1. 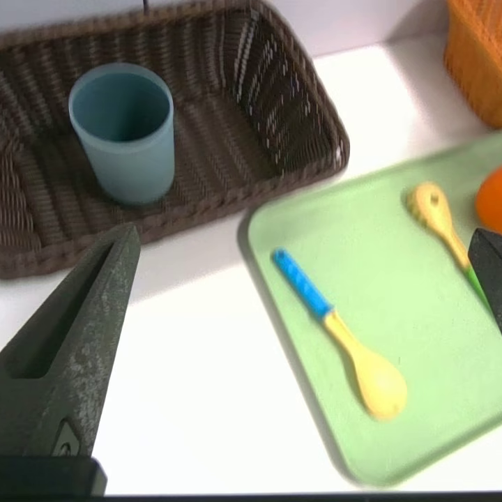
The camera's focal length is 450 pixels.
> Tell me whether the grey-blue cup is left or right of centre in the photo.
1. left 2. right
1. left
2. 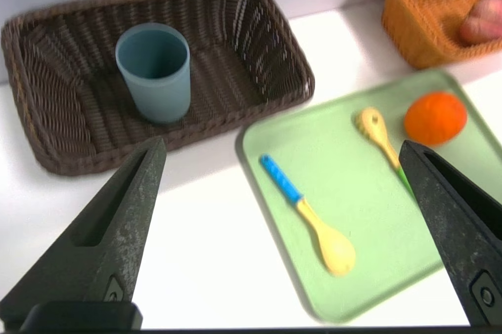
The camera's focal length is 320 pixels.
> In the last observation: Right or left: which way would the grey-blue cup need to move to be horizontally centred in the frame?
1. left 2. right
2. right
